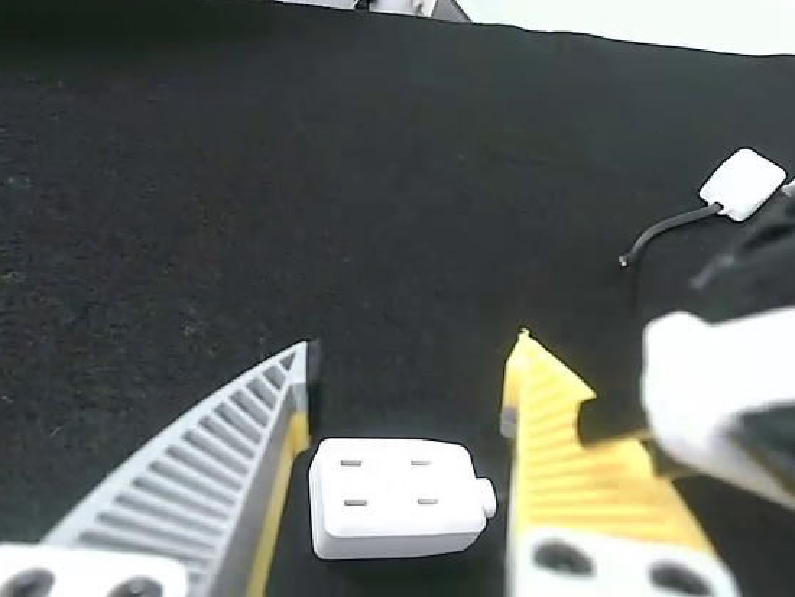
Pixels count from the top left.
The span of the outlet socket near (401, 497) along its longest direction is 0.056 m.
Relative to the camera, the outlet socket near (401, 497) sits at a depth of 0.188 m.
